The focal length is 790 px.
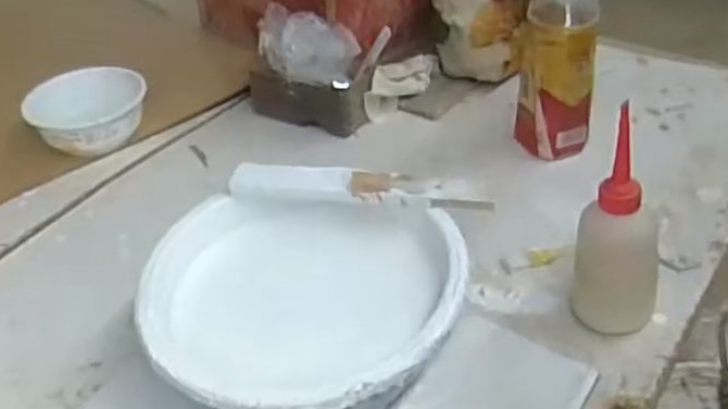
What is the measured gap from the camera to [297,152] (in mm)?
822

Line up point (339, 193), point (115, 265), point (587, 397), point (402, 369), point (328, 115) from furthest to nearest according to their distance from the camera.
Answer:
point (328, 115) > point (115, 265) > point (339, 193) > point (587, 397) > point (402, 369)

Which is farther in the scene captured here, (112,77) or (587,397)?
(112,77)

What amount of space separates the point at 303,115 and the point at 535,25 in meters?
0.257

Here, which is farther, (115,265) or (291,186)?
(115,265)

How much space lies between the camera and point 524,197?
74.0 cm

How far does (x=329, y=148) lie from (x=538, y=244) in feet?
0.834

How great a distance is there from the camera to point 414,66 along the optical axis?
88.0 cm

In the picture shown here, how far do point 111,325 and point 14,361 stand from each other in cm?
7.2

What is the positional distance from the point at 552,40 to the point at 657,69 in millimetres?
273

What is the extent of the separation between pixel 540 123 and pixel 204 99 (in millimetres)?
390

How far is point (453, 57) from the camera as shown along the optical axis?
88.3cm

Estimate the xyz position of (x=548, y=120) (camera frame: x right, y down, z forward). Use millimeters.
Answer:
(176, -81, 745)

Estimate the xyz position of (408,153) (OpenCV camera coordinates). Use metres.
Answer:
(0.046, -0.053, 0.815)

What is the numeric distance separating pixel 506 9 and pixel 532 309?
38.2cm

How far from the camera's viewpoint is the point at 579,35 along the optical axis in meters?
0.694

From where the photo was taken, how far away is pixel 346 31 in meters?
0.820

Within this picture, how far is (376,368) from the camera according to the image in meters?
0.481

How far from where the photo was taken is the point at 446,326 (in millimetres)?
498

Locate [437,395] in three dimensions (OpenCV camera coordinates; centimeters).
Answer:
(5.1, 13.2, 54.9)

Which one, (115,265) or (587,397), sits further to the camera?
(115,265)

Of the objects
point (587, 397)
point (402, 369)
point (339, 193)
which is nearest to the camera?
point (402, 369)

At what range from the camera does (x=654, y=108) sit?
2.749ft
